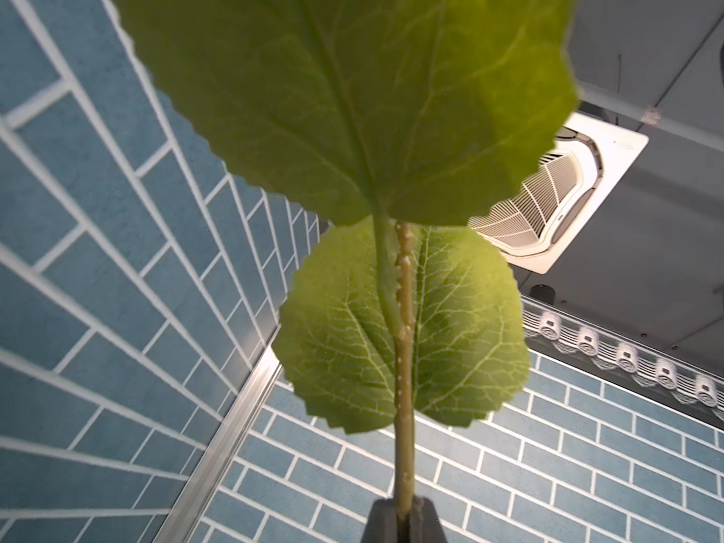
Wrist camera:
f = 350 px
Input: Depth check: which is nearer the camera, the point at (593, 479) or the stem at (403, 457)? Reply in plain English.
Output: The stem at (403, 457) is closest.
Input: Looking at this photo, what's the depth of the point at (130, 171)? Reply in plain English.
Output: Depth: 10.6in.
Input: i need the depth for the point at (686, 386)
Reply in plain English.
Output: Roughly 23.7in.
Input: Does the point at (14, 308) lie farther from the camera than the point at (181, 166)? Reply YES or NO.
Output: NO
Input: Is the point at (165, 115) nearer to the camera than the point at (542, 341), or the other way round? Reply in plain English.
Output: Should be the point at (165, 115).
